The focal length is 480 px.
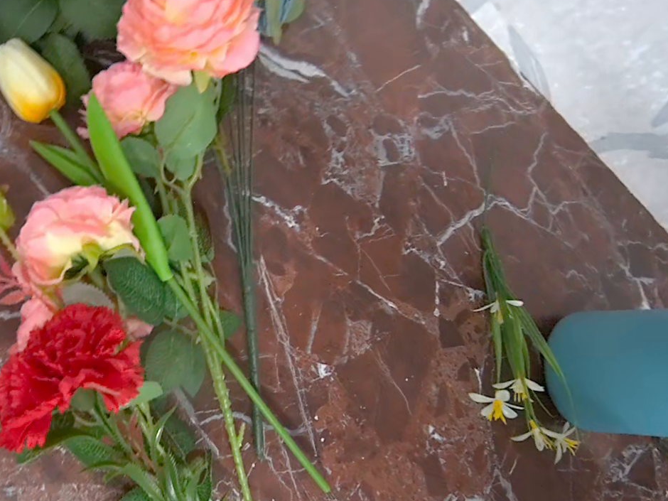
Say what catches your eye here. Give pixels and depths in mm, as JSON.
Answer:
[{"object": "yellow tulip", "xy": [28, 77], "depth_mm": 247}, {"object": "red carnation", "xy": [67, 372], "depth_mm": 178}, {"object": "pink flowers", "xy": [190, 16], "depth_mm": 231}]

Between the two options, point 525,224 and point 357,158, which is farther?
point 525,224

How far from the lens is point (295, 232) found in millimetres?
373

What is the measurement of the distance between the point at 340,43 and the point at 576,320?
308 mm

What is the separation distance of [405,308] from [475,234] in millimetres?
105

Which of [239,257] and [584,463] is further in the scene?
[584,463]

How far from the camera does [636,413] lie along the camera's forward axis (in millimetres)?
438

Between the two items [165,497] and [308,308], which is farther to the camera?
[308,308]

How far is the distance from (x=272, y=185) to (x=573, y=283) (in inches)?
13.11

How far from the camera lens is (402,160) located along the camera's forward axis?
447 mm

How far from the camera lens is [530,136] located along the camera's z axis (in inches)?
21.53

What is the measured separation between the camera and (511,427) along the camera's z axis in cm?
46.2

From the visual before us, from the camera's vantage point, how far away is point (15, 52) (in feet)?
0.808

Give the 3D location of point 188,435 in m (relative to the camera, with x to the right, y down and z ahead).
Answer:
(-0.092, 0.111, 0.287)

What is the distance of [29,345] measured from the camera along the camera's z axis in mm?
194

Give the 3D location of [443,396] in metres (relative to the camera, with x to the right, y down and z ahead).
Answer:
(0.085, 0.114, 0.425)

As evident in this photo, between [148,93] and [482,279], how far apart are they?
1.095 feet

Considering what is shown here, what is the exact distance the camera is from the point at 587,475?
0.505m
